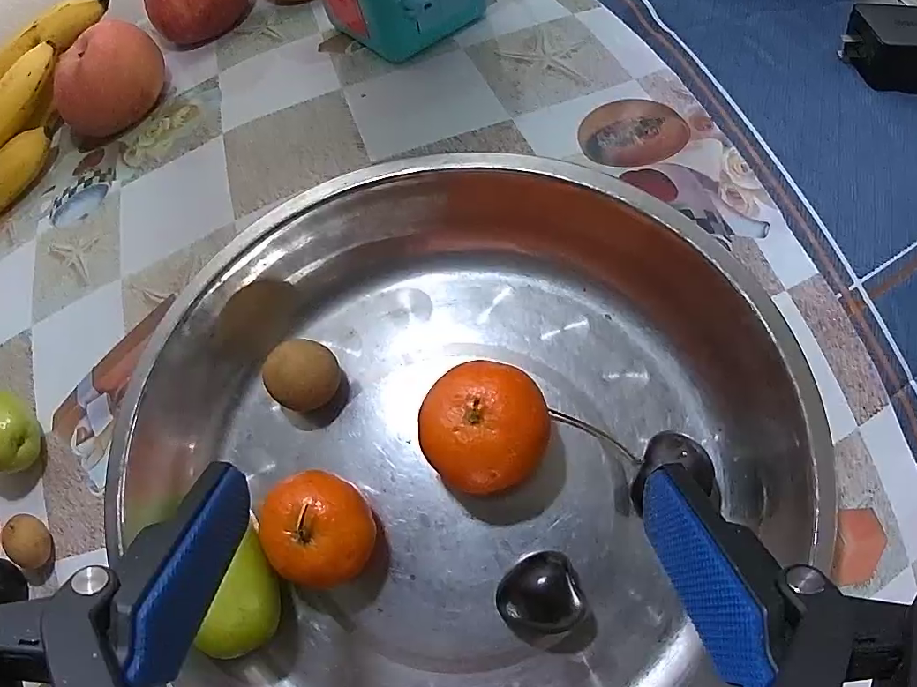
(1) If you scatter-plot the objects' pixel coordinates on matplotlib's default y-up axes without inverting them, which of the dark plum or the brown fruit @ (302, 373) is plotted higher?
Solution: the dark plum
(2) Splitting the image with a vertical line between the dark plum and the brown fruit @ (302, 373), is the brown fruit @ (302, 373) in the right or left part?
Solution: left
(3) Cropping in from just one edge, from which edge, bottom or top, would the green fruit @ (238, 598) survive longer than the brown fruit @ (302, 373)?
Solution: top
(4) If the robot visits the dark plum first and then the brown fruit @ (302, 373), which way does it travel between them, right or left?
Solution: left
